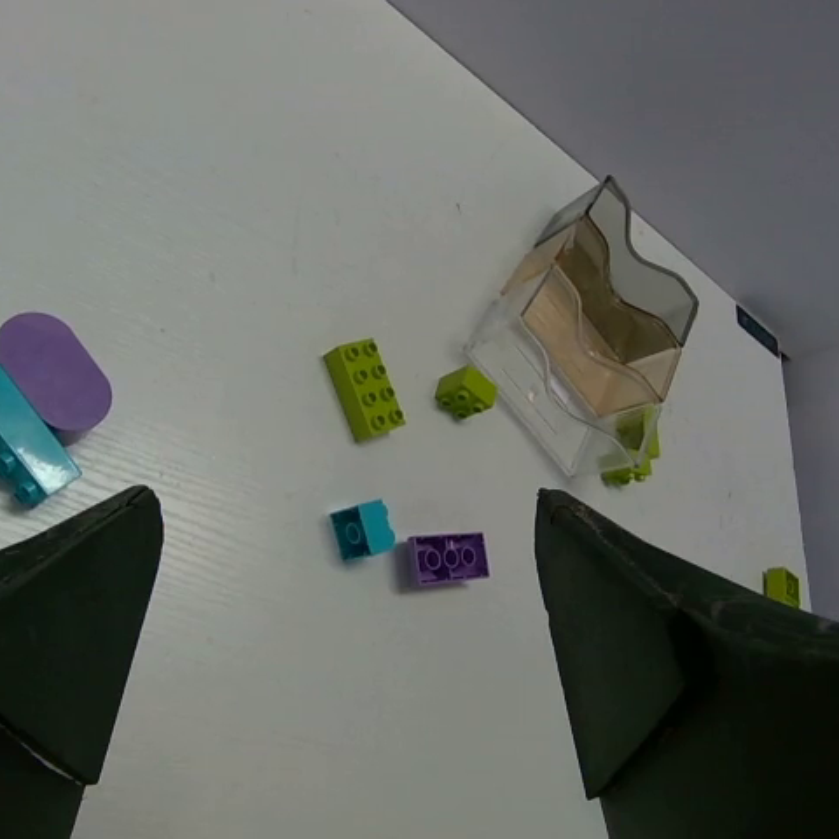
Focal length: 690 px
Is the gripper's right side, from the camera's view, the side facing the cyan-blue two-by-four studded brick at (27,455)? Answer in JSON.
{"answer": "no"}

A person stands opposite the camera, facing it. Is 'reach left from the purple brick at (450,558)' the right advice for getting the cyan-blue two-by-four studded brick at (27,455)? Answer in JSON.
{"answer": "no"}

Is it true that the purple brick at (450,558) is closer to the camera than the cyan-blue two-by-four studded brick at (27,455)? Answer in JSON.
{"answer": "no"}

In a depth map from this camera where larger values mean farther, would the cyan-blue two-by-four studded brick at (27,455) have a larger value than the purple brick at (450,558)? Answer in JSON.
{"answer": "no"}

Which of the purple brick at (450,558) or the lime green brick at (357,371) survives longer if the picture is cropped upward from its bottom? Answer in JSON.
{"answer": "the lime green brick"}

